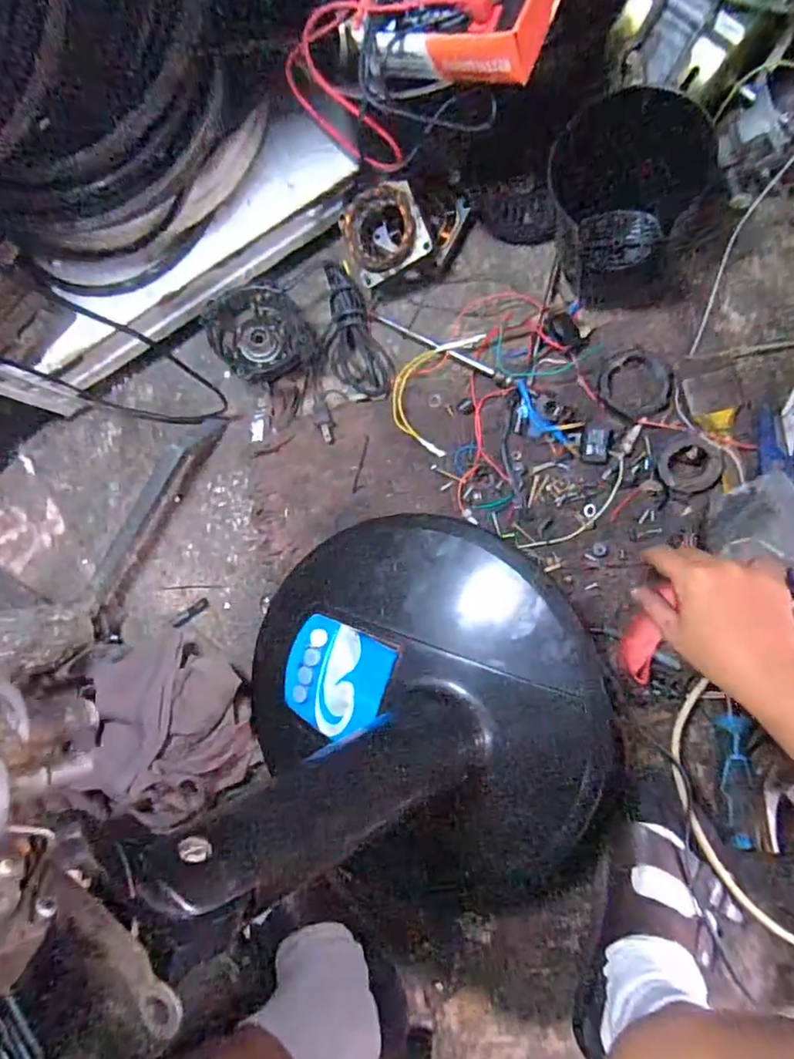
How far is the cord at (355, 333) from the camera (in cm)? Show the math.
Edge pixels: (324, 264), (383, 397)
True size ≈ 14.6 cm
Size in the image = sqrt((383 - 324)^2 + (397 - 264)^2) = 145 px
Focal length ≈ 590 px
Distance from the camera = focal length * true size / size in the image = 590 * 14.6 / 145 = 59.4 cm
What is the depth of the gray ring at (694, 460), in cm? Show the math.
Edge pixels: (656, 464), (724, 464)
True size ≈ 6.2 cm
Size in the image = 724 - 656 = 68 px
Distance from the camera = focal length * true size / size in the image = 590 * 6.2 / 68 = 53.8 cm
